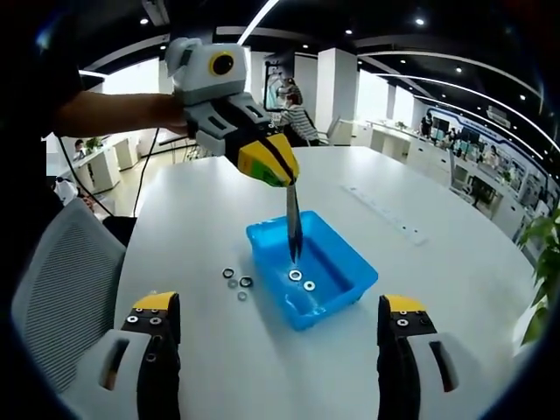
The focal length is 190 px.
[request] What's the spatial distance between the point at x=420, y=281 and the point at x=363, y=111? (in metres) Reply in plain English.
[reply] The point at x=420, y=281 and the point at x=363, y=111 are 5.15 metres apart.
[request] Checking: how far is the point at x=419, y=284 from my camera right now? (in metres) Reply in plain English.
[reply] Measured from the camera, the point at x=419, y=284 is 0.23 metres away.
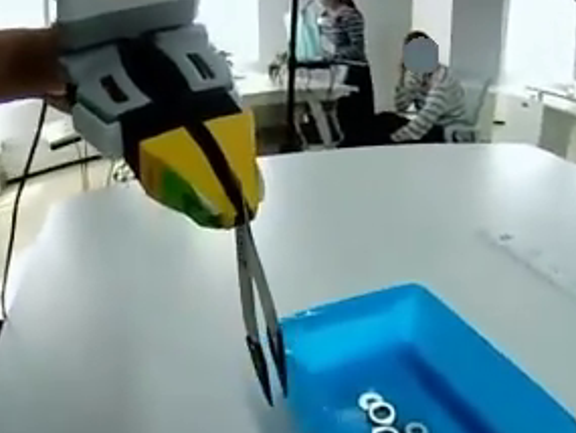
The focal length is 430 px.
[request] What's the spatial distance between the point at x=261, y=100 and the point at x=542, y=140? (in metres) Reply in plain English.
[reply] The point at x=261, y=100 and the point at x=542, y=140 are 2.04 metres apart.
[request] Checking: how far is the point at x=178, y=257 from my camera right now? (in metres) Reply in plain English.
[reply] Measured from the camera, the point at x=178, y=257 is 0.48 metres away.
